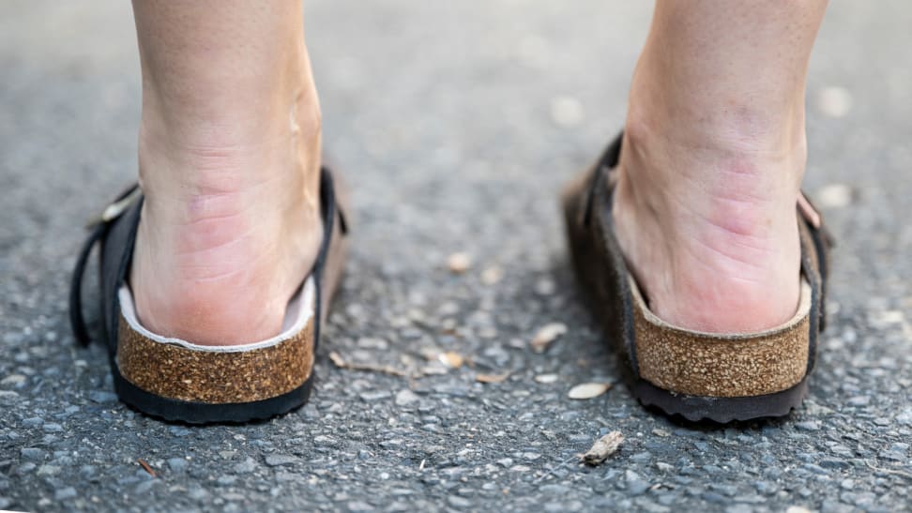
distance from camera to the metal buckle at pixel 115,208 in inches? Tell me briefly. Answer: Estimated at 20.6 inches.
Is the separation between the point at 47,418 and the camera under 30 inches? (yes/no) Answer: Yes
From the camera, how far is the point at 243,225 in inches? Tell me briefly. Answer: 18.8 inches or so.
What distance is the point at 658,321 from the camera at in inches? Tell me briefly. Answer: Approximately 19.3 inches.
